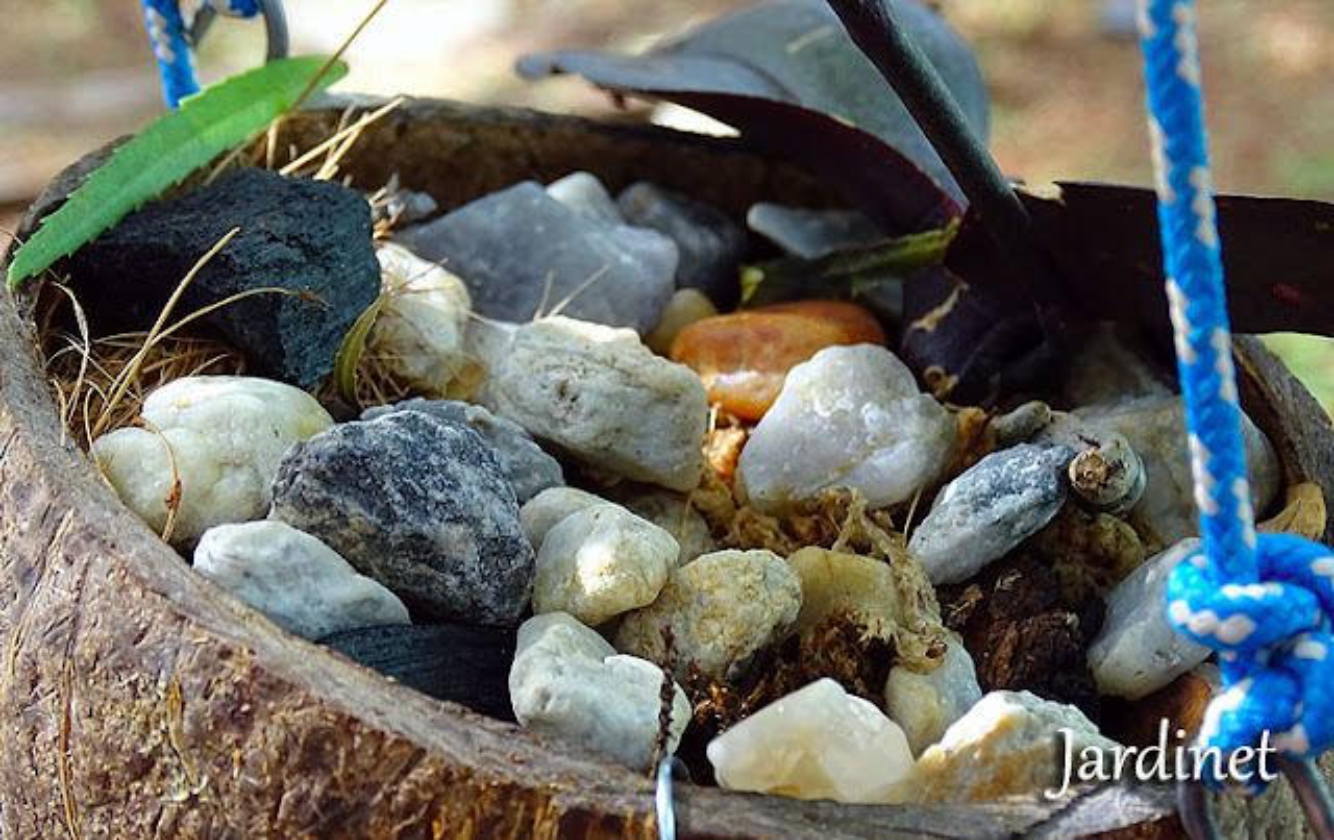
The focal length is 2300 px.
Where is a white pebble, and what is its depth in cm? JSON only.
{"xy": [207, 451], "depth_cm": 21.9}
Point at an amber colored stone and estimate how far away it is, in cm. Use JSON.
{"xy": [768, 349], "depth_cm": 25.8}
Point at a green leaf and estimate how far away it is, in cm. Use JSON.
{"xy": [845, 269], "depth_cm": 27.5}
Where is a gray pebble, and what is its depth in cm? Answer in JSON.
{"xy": [413, 513], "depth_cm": 21.0}
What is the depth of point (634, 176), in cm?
30.1
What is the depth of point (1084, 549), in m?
0.23
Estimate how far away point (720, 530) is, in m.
0.24
